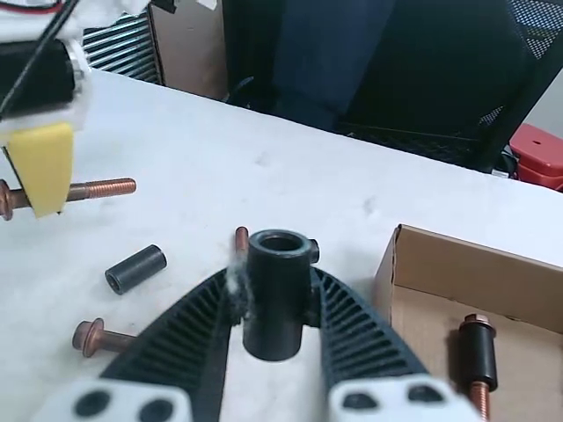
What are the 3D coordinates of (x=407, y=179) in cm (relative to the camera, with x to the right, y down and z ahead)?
(12.4, -3.3, 41.6)

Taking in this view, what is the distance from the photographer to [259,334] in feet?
0.396

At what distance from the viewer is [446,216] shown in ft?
1.229

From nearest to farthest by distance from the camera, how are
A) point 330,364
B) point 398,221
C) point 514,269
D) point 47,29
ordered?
point 330,364 < point 47,29 < point 514,269 < point 398,221

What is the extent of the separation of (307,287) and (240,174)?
270mm

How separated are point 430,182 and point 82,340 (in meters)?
0.347

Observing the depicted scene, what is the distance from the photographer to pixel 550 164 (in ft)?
4.227

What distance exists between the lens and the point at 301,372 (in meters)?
0.226

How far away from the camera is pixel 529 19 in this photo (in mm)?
540

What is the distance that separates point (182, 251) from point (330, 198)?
14.7cm

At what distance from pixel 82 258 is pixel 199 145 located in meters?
0.182

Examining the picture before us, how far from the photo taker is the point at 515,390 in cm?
23.8

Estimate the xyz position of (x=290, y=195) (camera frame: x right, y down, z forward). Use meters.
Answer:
(0.001, -0.015, 0.363)

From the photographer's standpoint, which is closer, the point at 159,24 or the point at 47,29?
the point at 47,29

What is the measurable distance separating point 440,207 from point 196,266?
0.788 ft

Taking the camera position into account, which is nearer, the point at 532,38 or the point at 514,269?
the point at 514,269

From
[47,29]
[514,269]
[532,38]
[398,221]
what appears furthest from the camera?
[532,38]

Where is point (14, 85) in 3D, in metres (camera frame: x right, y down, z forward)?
(-0.098, -0.045, 0.142)

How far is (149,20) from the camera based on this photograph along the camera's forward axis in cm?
127.2

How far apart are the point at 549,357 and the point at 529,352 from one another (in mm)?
14

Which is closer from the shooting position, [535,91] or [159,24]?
[535,91]

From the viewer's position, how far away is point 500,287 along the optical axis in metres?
0.270

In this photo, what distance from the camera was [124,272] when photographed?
0.794 ft
